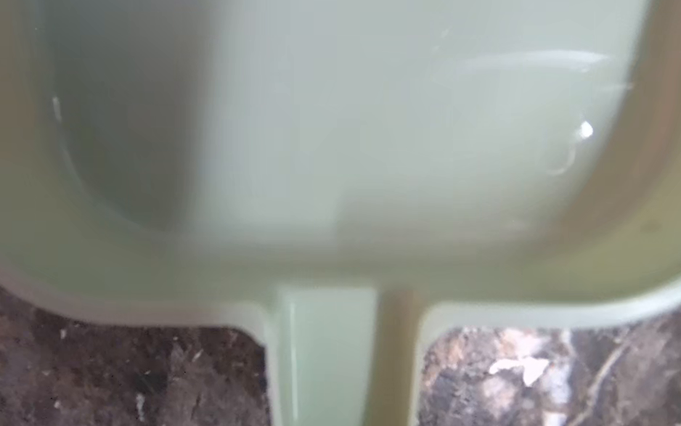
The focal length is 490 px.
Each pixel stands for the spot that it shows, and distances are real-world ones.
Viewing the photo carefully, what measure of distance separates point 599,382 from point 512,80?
0.235 ft

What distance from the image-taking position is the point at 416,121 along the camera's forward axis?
9.0 cm

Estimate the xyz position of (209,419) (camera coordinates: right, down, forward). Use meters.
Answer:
(-0.034, 0.050, 0.123)

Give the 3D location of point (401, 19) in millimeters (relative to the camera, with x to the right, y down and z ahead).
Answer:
(11, -31, 88)

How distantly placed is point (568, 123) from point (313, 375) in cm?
6.1

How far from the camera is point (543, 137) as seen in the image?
89mm

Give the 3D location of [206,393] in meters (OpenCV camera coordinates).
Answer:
(-0.034, 0.043, 0.121)

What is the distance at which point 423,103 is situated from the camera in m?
0.089

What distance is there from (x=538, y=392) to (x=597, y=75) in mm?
69

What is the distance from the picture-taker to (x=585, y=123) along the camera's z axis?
0.089 metres

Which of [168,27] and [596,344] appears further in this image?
[596,344]

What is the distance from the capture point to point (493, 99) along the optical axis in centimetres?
8.9

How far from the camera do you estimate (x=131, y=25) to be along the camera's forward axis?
0.293ft

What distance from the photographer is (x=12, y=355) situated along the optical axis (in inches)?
4.80

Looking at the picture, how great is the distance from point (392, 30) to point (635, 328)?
83 millimetres

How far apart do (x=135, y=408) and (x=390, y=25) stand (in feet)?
0.345

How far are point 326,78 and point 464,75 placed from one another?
0.025 m

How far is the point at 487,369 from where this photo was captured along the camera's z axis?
11.5 centimetres

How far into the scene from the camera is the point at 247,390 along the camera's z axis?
120mm

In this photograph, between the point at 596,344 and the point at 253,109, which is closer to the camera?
the point at 253,109
